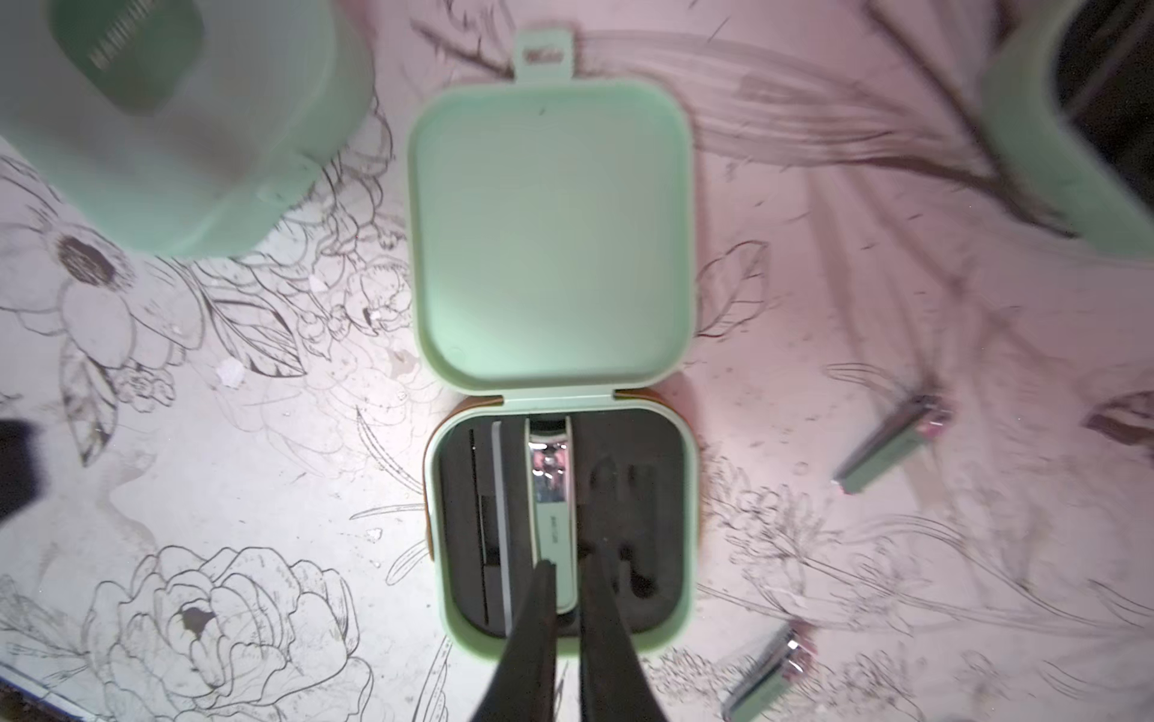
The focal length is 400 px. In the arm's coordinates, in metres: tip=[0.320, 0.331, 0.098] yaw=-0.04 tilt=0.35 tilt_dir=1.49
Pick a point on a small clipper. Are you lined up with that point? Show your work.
Small clipper: at (550, 434)
Going straight down, the gripper lands at: (568, 473)
Error right in the picture ≈ -0.008 m
Error up in the picture ≈ 0.014 m
Picture right, in the arm's axes = (cos(yaw), sin(yaw)) = (cos(-0.04), sin(-0.04)) = (0.999, -0.040)
Picture up, in the arm's axes = (-sin(yaw), cos(yaw)) = (0.040, 0.999)
Move = error right × picture right + error up × picture up = -0.008 × (0.999, -0.040) + 0.014 × (0.040, 0.999) = (-0.007, 0.014) m
Goal = tip + move = (0.320, 0.331) + (-0.007, 0.014) = (0.313, 0.345) m
Distance to move = √((-0.007)² + 0.014²) = 0.016 m
Lined up (within 0.02 m)? 0.016 < 0.02, so yes
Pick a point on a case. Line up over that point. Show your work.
Case: at (550, 163)
Going straight down, the gripper lands at: (568, 473)
Error right in the picture ≈ -0.008 m
Error up in the picture ≈ 0.112 m
Picture right, in the arm's axes = (cos(yaw), sin(yaw)) = (cos(-0.04), sin(-0.04)) = (0.999, -0.040)
Picture up, in the arm's axes = (-sin(yaw), cos(yaw)) = (0.040, 0.999)
Move = error right × picture right + error up × picture up = -0.008 × (0.999, -0.040) + 0.112 × (0.040, 0.999) = (-0.004, 0.112) m
Goal = tip + move = (0.320, 0.331) + (-0.004, 0.112) = (0.316, 0.443) m
Distance to move = √((-0.004)² + 0.112²) = 0.112 m
Lined up before the move (within 0.02 m)? 0.112 ≥ 0.02, so no
